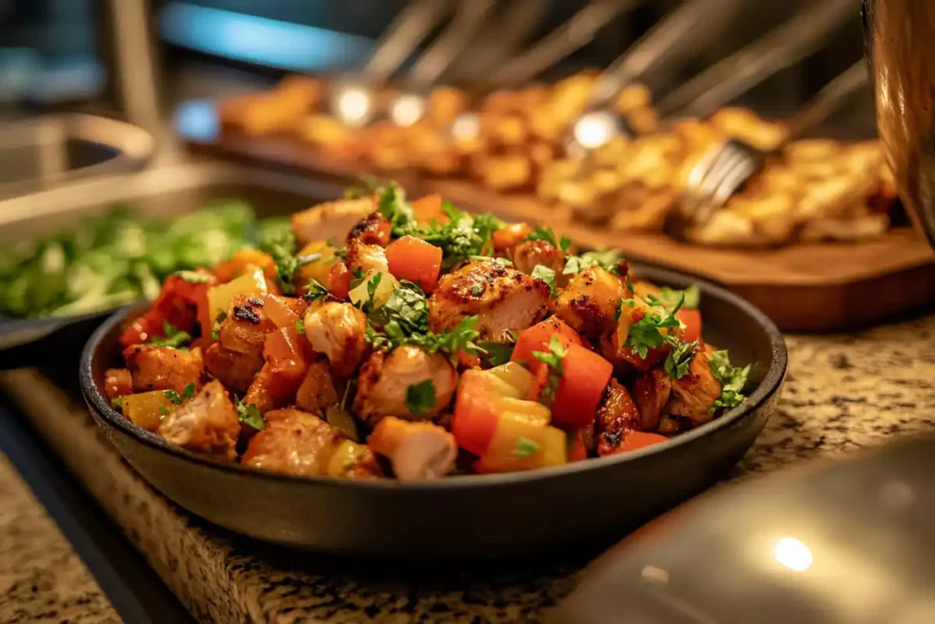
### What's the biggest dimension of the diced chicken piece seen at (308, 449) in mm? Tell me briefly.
About 46 mm, I think.

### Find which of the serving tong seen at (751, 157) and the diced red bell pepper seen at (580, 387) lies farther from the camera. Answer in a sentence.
The farther one is the serving tong.

